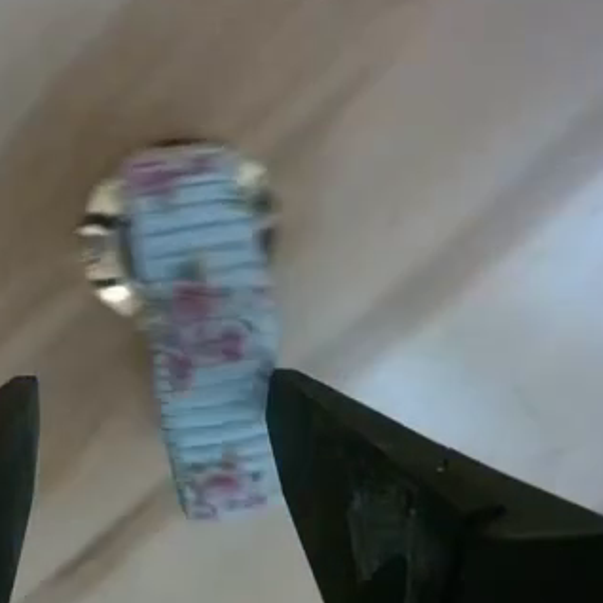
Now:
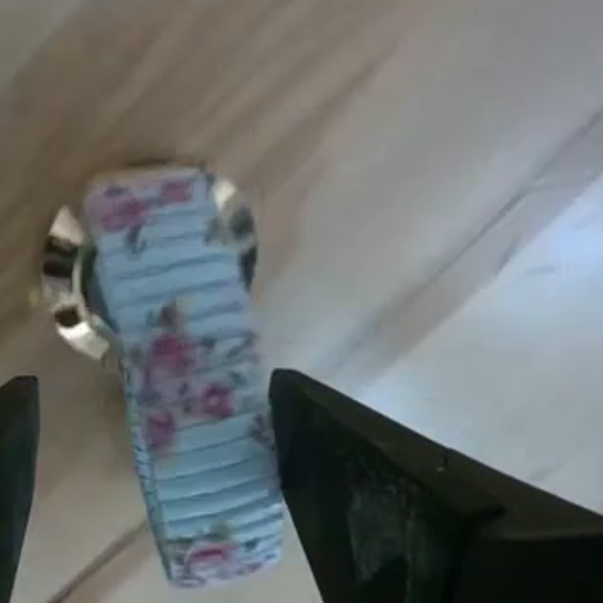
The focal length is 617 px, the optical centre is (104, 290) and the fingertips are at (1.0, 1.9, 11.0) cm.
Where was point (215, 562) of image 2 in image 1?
[226, 490]
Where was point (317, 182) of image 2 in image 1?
[329, 169]
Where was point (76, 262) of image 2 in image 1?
[112, 231]
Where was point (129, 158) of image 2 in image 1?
[162, 138]
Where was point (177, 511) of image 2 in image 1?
[192, 438]
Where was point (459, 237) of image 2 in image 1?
[463, 224]
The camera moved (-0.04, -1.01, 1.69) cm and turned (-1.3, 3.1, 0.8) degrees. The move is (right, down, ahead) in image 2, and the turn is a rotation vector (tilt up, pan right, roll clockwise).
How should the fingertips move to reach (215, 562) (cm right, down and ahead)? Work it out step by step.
Match in image 1: (226, 490)
Lens distortion: small
Without the rotation = (226, 490) rotated by (1.3, -3.1, -0.8) degrees = (194, 471)
Shift in y = 471 - 562 = -91 px
Pixels from centre = 471 - 290 = 181 px
Depth = (focal length × move down - pixels from centre × move ahead) / shift = (617 × (-1.01) - 181 × 1.69) / (-91) = (-623.17 - 305.89) / (-91) = -929.06 / (-91) = 10.2 cm
Right of the camera = (x - centre x) × depth / focal length = (215 - 104) × 10.2 / 617 = 1.8 cm
Down from the camera = (y - centre y) × depth / focal length = (562 - 290) × 10.2 / 617 = 4.5 cm
Offset = (right, down, depth) - fingertips = (1.8, 4.5, 10.2) - (1.0, 1.9, 11.0) = (0.8, 2.6, -0.8) cm
Would closing now pinch that exact spot? no
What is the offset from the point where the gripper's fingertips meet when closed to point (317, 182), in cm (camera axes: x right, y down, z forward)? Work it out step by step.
Match in image 1: (329, 169)
Lens distortion: small
Without the rotation = (329, 169) rotated by (1.3, -3.1, -0.8) degrees = (291, 154)
Shift in y = 154 - 182 = -28 px
Pixels from centre = 154 - 290 = -136 px
Depth = (focal length × move down - pixels from centre × move ahead) / shift = (617 × (-1.01) - (-136) × 1.69) / (-28) = (-623.17 - (-229.84)) / (-28) = -393.33 / (-28) = 14.0 cm
Right of the camera = (x - centre x) × depth / focal length = (317 - 104) × 14.0 / 617 = 4.8 cm
Down from the camera = (y - centre y) × depth / focal length = (182 - 290) × 14.0 / 617 = -2.5 cm
Offset = (right, down, depth) - fingertips = (4.8, -2.5, 14.0) - (1.0, 1.9, 11.0) = (3.8, -4.4, 3.0) cm
Would closing now pinch that exact spot? no
